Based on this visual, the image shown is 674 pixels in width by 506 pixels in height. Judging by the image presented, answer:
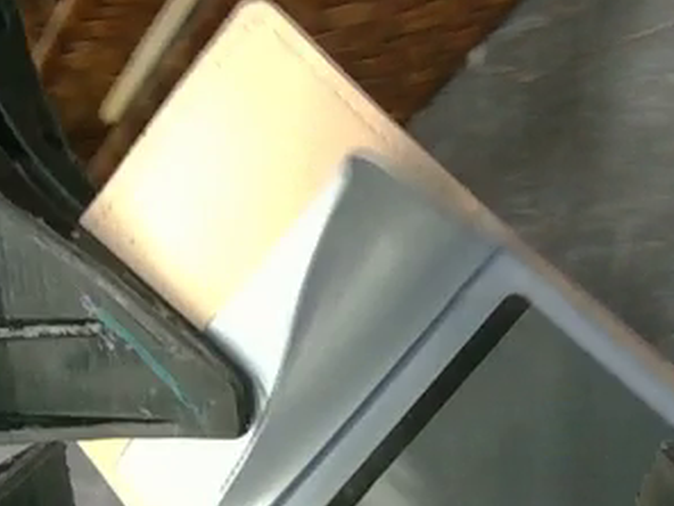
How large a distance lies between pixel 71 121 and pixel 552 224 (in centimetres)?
22.6

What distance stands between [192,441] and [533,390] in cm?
7.2

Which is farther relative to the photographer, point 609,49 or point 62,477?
point 609,49

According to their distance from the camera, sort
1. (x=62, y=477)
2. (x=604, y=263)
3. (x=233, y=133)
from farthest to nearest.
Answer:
(x=604, y=263), (x=233, y=133), (x=62, y=477)

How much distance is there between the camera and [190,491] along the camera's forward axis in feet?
0.681

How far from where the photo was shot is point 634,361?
0.196m

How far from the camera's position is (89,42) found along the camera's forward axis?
14.97 inches

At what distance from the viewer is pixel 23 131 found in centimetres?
22.4

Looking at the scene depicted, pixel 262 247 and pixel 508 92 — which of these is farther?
pixel 508 92

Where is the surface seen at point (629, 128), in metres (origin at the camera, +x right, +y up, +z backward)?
(0.072, 0.030, -0.243)

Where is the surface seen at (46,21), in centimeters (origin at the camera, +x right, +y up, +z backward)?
(-12.7, 10.0, -44.7)

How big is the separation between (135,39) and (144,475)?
8.53 inches

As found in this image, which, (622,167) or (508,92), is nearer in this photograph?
(622,167)

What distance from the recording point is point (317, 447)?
203 mm

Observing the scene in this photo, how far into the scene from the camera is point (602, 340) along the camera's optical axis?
0.647ft

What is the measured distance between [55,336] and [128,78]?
19.8cm

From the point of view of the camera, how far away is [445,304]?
203 mm

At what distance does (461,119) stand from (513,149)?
2.7cm

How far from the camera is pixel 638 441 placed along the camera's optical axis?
194 mm

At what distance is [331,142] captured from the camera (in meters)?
0.189

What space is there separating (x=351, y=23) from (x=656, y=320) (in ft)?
0.386

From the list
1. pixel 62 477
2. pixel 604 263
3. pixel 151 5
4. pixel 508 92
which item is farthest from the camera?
pixel 151 5

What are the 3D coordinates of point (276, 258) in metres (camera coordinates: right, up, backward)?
(-0.012, -0.001, -0.195)
